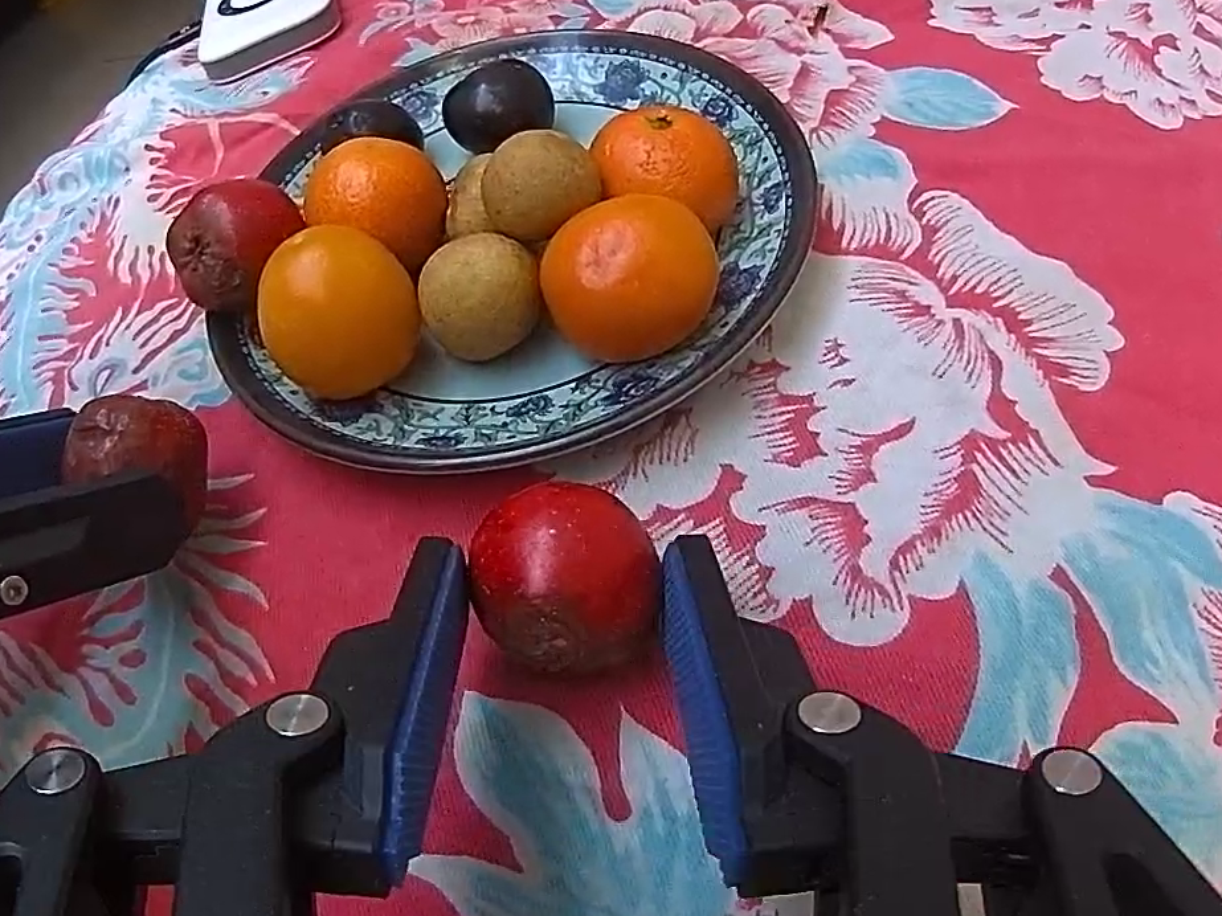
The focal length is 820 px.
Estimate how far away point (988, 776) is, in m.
0.069
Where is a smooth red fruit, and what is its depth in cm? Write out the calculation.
Location: (563, 563)
Edge pixels: (563, 482), (563, 674)
Apparent size = 674 - 482 = 192 px
Actual size ≈ 2.9 cm
Depth = focal length × actual size / apparent size = 820 × 2.9 / 192 = 12.4 cm
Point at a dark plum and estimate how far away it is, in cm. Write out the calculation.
Location: (503, 97)
Edge pixels: (445, 125), (547, 83)
Apparent size = √((547 - 445)² + (125 - 83)²) = 110 px
Actual size ≈ 2.9 cm
Depth = focal length × actual size / apparent size = 820 × 2.9 / 110 = 21.6 cm
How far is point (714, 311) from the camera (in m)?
0.166
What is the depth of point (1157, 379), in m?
0.140
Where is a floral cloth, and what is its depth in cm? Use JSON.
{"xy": [1159, 425], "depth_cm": 13.4}
